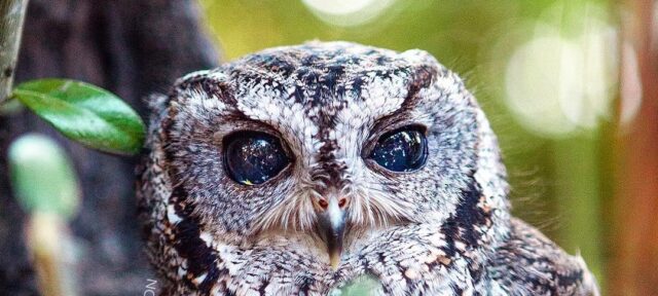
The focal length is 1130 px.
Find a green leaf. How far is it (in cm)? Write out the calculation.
Position in the image: (84, 114)
Opposite edges: (17, 85), (143, 140)
Size in pixels = √((143 - 17)² + (140 - 85)²) = 137 px
Physical size ≈ 3.6 cm
Distance = focal length × physical size / size in pixels = 1130 × 3.6 / 137 = 29.7 cm
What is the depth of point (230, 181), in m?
0.326
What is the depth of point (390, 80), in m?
0.318
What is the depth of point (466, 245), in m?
0.335
